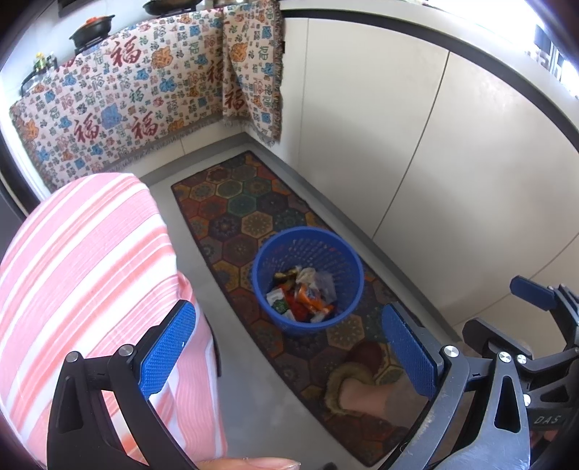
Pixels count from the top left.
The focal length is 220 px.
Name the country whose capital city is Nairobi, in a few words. Kenya
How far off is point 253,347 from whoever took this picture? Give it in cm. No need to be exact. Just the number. 58
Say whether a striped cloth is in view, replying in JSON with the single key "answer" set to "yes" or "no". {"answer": "yes"}
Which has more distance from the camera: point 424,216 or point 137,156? point 137,156
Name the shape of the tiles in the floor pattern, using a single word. Hexagon
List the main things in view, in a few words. Bin, striped cloth, patterned cloth, cabinets, patterned floor, gripper
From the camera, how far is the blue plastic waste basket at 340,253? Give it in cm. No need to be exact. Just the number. 52
